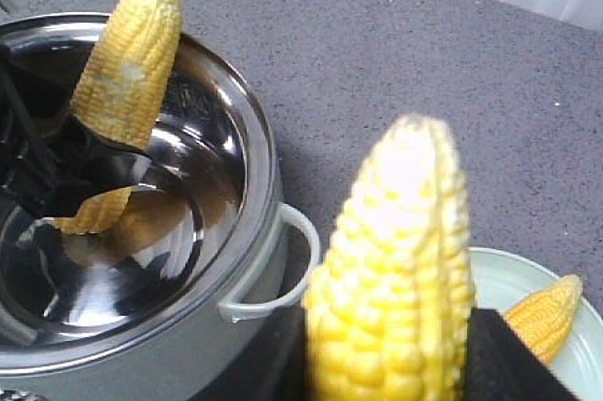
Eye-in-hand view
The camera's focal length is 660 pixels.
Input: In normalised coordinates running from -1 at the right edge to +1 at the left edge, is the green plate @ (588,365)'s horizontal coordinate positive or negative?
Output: Negative.
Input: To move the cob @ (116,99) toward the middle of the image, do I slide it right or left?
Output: Right.
